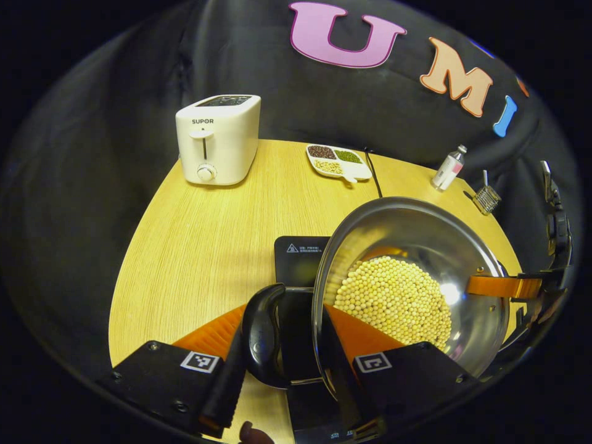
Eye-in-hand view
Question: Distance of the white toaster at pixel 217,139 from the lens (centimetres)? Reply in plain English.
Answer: The z-distance from the camera to the white toaster at pixel 217,139 is 26 cm.

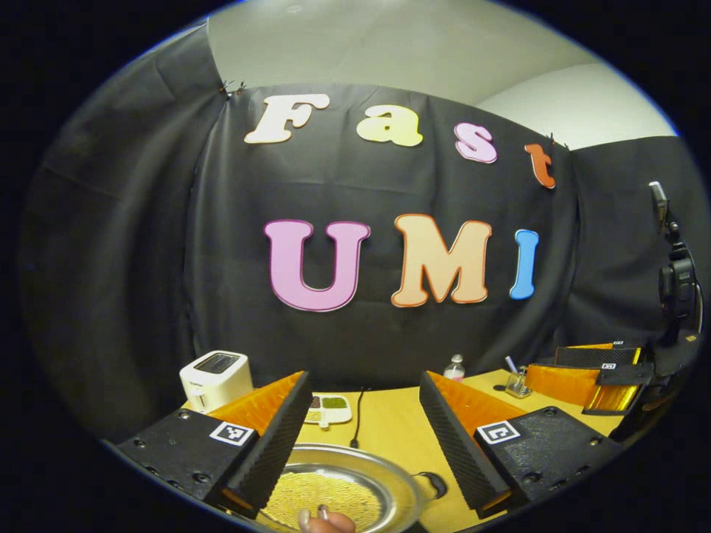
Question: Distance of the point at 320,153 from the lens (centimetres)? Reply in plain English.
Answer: The z-distance from the camera to the point at 320,153 is 69 cm.

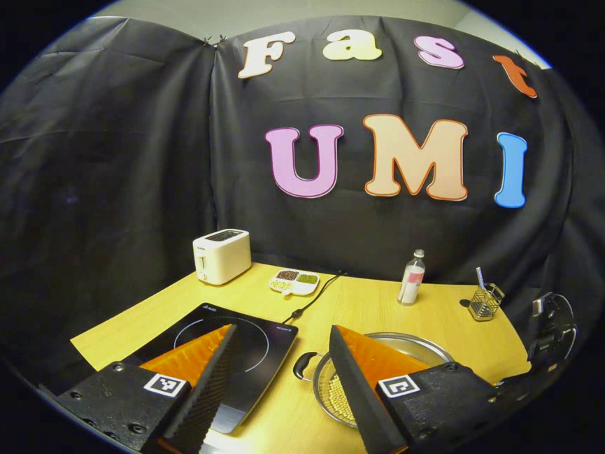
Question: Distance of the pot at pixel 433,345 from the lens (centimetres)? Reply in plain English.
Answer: The z-distance from the camera to the pot at pixel 433,345 is 32 cm.

